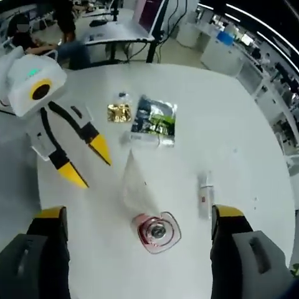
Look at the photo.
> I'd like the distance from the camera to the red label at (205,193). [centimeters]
Close to 28.4 centimeters.
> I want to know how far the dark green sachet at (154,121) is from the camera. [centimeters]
It's roughly 36.3 centimeters from the lens.
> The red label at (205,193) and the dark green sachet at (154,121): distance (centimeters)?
Around 23.2 centimeters.
